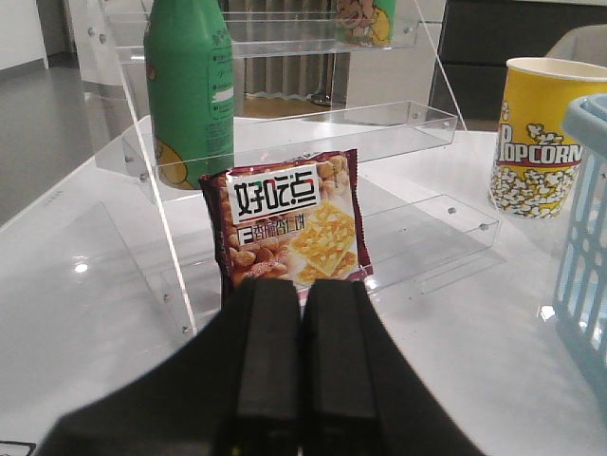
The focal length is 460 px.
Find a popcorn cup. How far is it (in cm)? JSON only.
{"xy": [538, 159], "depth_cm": 54.6}
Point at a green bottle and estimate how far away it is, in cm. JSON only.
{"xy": [186, 40], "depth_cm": 33.1}
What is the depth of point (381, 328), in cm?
9.5
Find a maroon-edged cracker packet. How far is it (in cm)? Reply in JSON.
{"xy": [287, 220], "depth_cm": 37.0}
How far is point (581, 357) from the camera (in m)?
0.357
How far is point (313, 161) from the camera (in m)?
0.382
